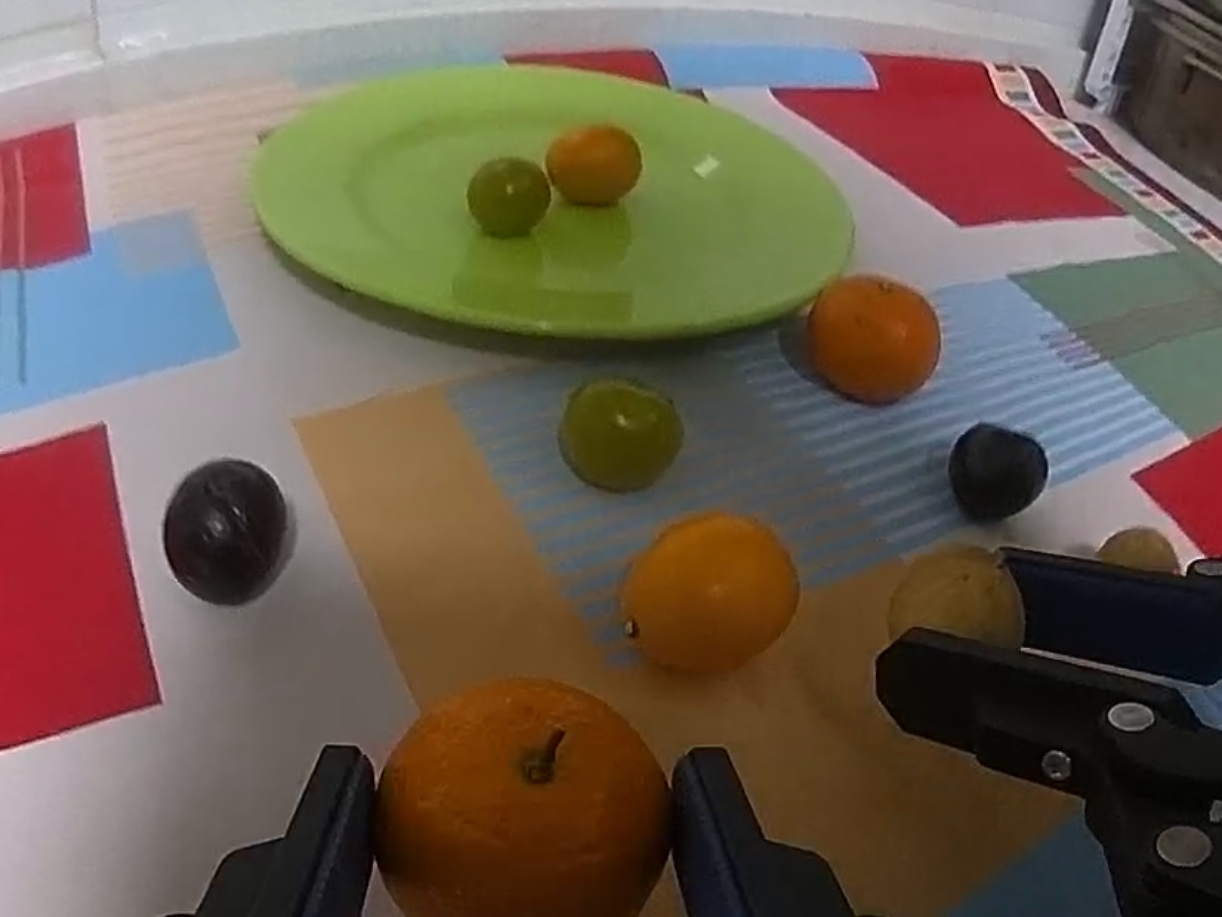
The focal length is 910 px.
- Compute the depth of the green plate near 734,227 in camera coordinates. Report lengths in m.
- Approximately 0.313 m.
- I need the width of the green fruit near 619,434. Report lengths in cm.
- I'd say 2.9 cm.
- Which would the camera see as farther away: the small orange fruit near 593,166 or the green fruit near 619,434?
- Looks like the small orange fruit.
